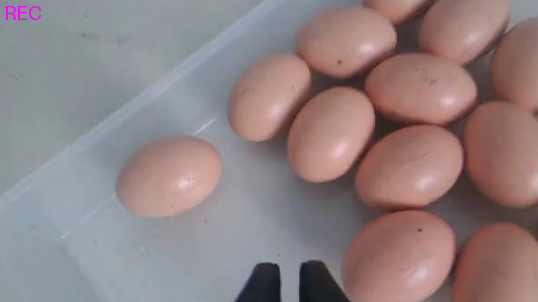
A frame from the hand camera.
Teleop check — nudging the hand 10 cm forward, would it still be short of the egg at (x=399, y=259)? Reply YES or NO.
NO.
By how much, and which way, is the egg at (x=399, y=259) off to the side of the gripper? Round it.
Right: 5 cm.
